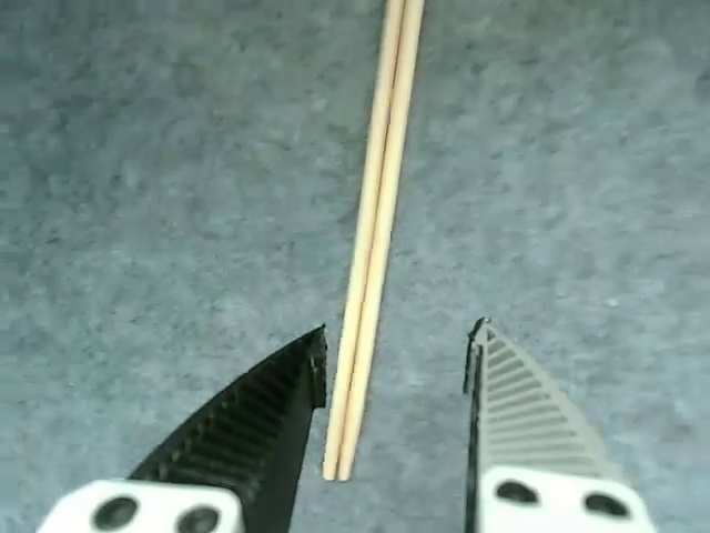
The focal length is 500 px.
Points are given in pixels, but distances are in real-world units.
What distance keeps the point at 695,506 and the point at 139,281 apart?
0.20 m

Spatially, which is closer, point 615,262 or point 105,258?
point 615,262

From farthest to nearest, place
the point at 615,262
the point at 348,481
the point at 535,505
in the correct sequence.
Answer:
the point at 348,481 > the point at 615,262 > the point at 535,505

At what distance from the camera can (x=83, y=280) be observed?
18.5 cm

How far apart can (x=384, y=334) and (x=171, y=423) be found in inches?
3.47

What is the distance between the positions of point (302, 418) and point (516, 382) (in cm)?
4.8

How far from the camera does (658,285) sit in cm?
15.3

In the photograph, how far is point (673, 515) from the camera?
16.1cm

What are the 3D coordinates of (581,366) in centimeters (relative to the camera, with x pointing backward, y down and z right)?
(-15.9, 3.2, 7.2)

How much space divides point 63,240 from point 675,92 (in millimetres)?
207

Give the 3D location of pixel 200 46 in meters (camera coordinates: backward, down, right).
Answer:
(-0.166, -0.073, -0.051)

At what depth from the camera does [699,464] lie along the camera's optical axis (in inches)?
6.21

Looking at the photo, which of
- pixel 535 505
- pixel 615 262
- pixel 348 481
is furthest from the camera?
pixel 348 481

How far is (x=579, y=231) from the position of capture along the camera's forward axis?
0.15m

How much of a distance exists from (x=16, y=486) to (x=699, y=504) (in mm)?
253

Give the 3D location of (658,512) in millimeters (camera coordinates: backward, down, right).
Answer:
(-162, 80, 99)

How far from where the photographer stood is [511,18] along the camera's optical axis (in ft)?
0.49

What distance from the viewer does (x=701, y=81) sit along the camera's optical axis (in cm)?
14.4

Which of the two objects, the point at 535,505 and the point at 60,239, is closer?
the point at 535,505

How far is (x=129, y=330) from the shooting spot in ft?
0.61

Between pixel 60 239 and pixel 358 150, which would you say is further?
pixel 60 239

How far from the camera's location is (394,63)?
0.15 metres

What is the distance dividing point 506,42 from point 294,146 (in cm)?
7.2
